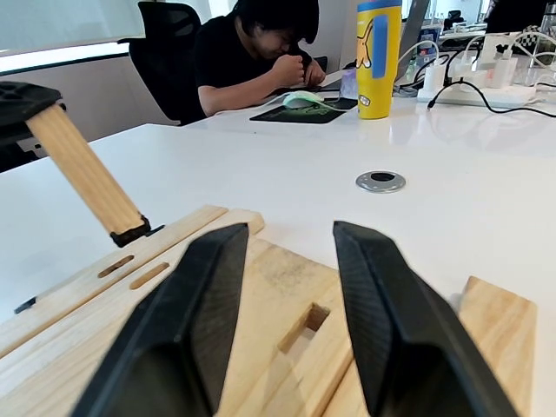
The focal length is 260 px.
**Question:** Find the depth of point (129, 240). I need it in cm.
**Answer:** About 19 cm.

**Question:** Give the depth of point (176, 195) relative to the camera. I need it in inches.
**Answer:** About 15 in.

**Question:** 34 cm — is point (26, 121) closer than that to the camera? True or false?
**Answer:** True.

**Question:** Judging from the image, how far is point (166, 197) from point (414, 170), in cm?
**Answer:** About 34 cm.

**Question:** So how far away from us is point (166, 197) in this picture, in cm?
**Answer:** About 37 cm.

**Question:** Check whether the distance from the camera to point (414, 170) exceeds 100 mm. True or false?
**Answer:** True.

